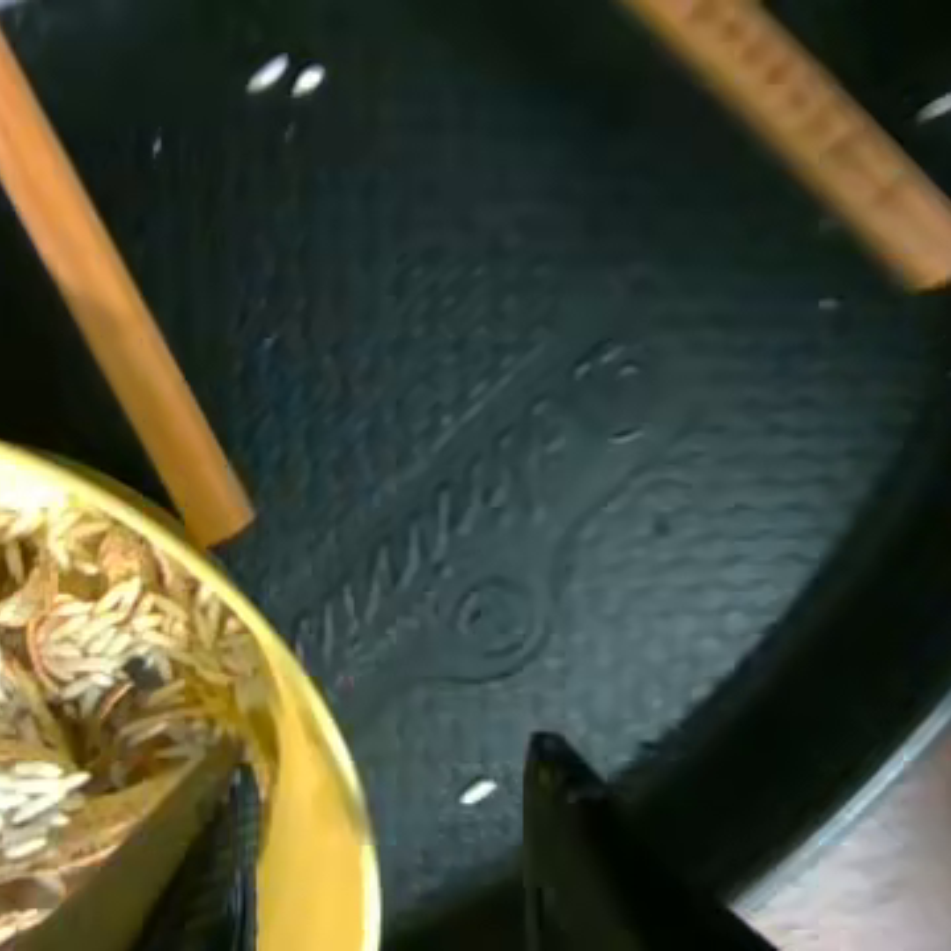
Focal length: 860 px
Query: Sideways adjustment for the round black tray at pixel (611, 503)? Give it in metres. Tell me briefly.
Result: Should be 0.037 meters to the right.
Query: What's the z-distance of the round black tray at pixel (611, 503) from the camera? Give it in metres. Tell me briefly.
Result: Close to 0.145 meters.
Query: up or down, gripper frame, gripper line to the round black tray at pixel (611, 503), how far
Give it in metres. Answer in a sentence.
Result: I'd say 0.005 meters up.
